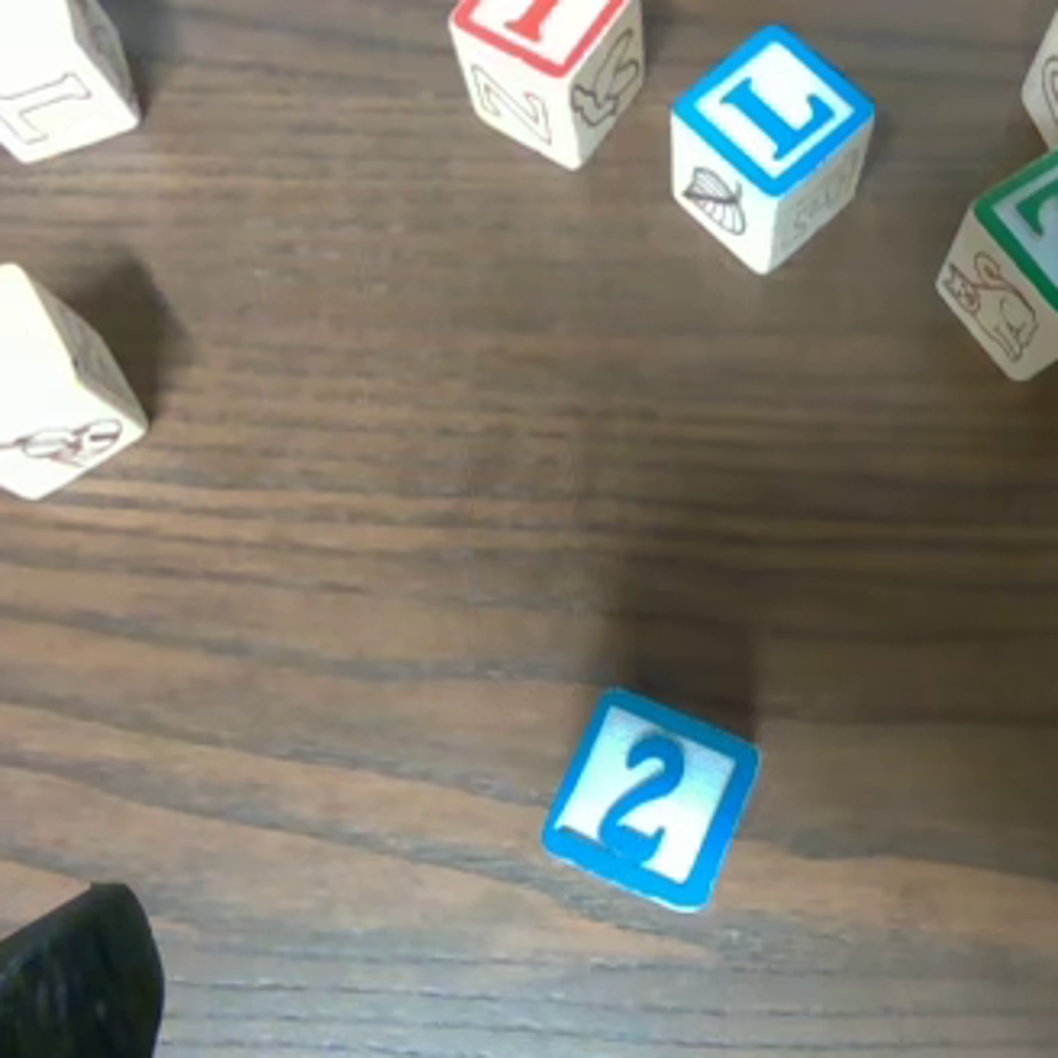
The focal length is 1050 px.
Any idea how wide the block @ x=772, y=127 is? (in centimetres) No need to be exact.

4

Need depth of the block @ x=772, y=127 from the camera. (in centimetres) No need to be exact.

21

